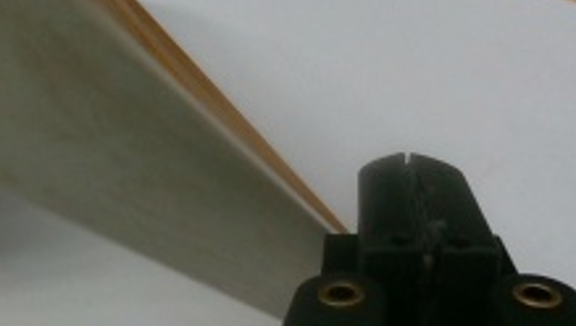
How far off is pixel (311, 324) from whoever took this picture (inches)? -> 2.6 inches.
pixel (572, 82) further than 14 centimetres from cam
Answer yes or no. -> Yes.
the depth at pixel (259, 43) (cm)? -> 29.0 centimetres.
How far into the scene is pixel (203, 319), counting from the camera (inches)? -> 7.5 inches.
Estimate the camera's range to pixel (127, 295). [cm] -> 20.0 centimetres.
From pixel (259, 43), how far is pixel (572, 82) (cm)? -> 14.9 centimetres.
